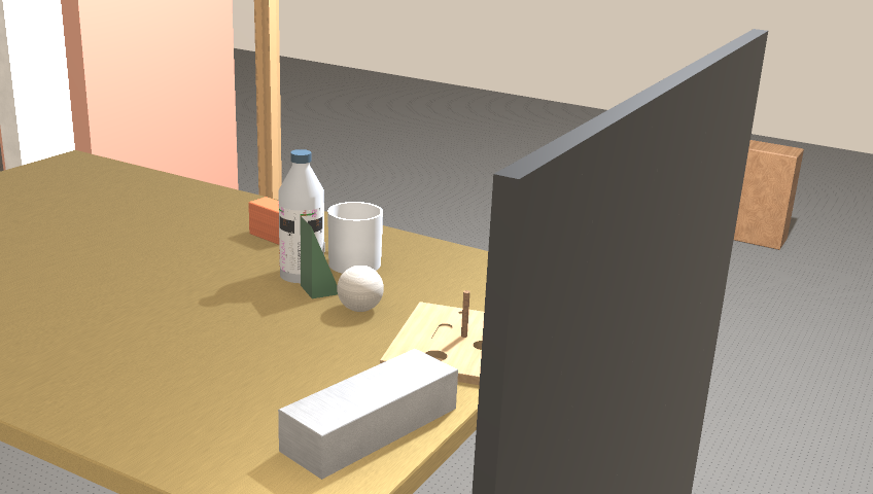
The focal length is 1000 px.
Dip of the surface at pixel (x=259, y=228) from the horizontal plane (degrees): 90°
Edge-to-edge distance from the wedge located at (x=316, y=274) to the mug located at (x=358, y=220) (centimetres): 4 cm
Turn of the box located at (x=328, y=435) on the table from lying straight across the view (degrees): 47°
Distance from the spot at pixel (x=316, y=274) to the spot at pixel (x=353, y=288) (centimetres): 9 cm
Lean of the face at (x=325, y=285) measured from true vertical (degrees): 0°
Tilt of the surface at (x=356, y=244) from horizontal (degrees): 89°
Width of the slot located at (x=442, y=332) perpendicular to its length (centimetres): 2 cm
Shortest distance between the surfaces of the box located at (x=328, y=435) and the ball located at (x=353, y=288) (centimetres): 20 cm
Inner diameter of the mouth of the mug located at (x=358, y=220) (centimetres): 8 cm
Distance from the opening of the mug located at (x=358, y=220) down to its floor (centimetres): 9 cm
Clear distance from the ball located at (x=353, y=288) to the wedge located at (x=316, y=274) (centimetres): 3 cm
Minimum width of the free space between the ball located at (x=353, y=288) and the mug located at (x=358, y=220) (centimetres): 9 cm
